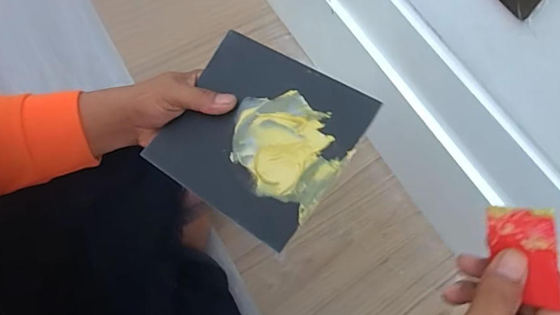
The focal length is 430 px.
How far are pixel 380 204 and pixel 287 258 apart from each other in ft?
0.57

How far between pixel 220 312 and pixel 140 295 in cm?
9.5

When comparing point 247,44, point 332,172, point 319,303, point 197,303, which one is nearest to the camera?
point 332,172

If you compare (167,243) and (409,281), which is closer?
(167,243)

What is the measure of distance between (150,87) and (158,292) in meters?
0.26

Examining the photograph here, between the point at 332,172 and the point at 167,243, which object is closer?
the point at 332,172

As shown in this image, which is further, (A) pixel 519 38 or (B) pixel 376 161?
(B) pixel 376 161

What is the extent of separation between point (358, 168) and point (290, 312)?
0.817 ft

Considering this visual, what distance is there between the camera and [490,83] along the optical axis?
1.467 ft

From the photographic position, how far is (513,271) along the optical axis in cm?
26.6

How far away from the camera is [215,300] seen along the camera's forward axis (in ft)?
1.76

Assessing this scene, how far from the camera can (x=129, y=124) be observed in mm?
432

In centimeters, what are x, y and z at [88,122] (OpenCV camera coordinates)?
(-19.0, -3.5, 43.6)

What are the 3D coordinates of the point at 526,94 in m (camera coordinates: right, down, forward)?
(0.239, -0.061, 0.414)

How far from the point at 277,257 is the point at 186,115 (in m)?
0.34

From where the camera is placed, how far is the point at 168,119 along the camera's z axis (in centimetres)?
41.3

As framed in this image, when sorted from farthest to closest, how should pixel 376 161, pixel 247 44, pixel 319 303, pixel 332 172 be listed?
pixel 376 161, pixel 319 303, pixel 247 44, pixel 332 172

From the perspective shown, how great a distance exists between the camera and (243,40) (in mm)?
422

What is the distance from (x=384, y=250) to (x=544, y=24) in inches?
16.88

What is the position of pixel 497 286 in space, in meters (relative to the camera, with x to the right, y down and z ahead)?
(0.131, 0.077, 0.263)

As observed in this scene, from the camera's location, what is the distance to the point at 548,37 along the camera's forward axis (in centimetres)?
36.1

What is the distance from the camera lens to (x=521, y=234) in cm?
27.2

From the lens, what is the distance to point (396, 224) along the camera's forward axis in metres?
0.71
